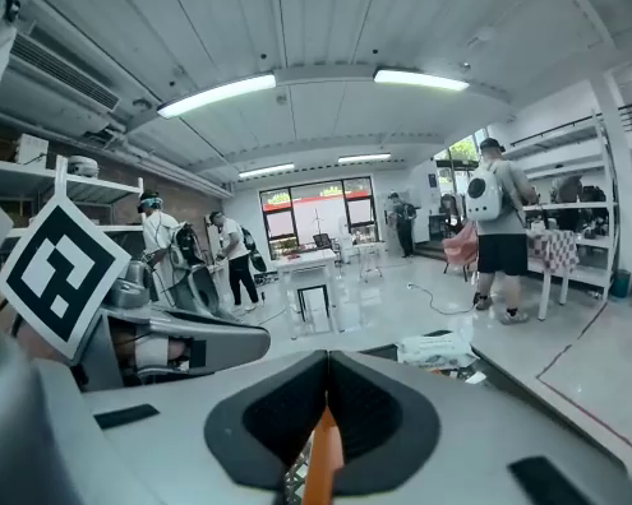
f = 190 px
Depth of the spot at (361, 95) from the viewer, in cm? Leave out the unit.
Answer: 226.1
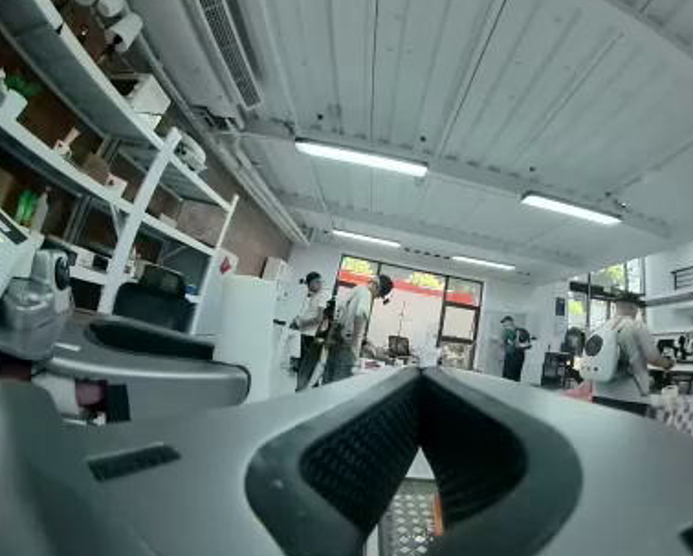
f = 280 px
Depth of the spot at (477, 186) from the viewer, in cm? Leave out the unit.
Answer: 244.8
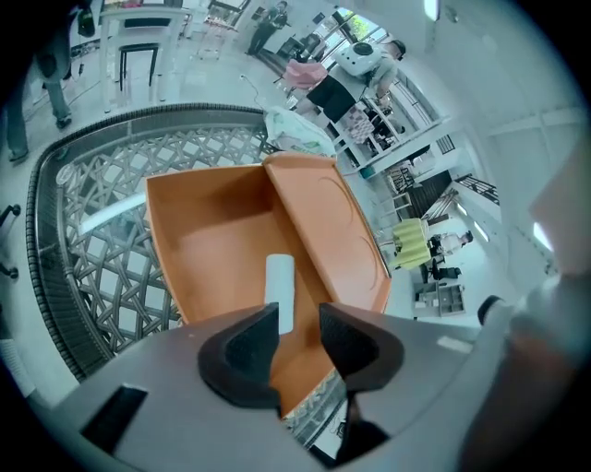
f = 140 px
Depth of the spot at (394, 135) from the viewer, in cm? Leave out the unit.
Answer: 182.0
